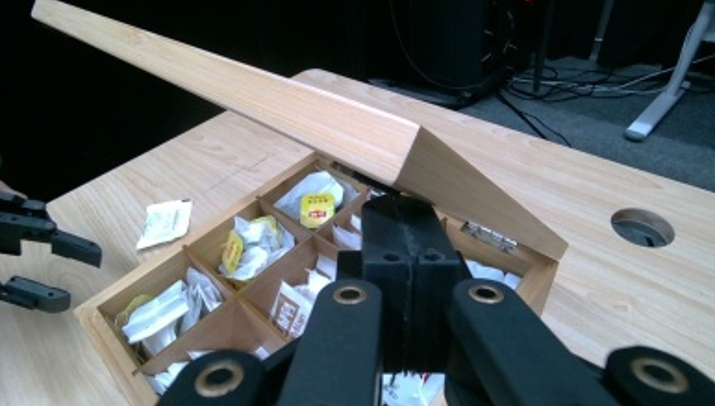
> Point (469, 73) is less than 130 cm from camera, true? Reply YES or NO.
NO
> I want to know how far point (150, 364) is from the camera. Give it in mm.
~236 mm
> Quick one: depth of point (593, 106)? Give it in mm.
~1730 mm
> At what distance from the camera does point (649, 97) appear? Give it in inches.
~68.4 in
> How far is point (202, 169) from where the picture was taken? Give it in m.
~0.511 m
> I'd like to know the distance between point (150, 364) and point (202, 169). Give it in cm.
~31.6 cm
